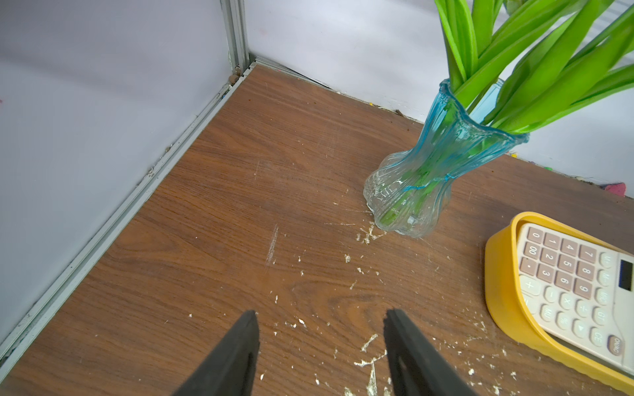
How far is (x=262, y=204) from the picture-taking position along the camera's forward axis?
1.069 ft

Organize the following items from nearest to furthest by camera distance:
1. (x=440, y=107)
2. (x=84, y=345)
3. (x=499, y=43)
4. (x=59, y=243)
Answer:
(x=499, y=43)
(x=440, y=107)
(x=84, y=345)
(x=59, y=243)

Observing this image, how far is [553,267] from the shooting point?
0.946 ft

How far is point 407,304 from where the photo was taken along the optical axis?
0.29 metres

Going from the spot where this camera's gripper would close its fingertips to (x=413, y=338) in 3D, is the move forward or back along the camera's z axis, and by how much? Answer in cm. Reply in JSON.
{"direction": "back", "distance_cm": 2.0}

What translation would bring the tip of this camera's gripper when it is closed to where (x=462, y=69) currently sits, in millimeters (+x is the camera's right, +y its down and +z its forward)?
(111, -142, 76)

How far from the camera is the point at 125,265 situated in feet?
0.86

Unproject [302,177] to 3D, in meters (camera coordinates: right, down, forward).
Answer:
(-0.026, -0.027, 0.357)

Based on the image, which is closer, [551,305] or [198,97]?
[551,305]

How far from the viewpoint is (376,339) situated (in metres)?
0.27

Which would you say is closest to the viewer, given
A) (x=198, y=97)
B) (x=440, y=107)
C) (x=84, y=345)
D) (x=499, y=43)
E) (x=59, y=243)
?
(x=499, y=43)

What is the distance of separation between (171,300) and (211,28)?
0.41 metres

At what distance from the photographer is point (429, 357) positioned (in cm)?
6.7

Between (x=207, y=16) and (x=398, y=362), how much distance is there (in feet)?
1.64

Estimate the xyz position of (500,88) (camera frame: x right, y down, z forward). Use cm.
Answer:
(16.2, -9.0, 19.8)

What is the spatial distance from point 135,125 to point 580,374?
0.67m

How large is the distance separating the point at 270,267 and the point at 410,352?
0.24 m

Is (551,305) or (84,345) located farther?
(551,305)

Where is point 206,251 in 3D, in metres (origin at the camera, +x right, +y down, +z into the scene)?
(-0.143, 0.068, 0.283)

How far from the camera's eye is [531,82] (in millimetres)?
167

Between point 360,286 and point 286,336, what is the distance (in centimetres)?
10.7

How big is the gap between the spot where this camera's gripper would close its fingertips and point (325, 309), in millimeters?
195

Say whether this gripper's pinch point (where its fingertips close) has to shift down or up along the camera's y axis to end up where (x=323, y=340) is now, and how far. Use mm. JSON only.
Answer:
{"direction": "down", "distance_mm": 107}

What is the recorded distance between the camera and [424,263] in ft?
1.05

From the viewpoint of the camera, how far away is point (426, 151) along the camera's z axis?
0.762 ft

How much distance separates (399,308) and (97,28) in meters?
0.46
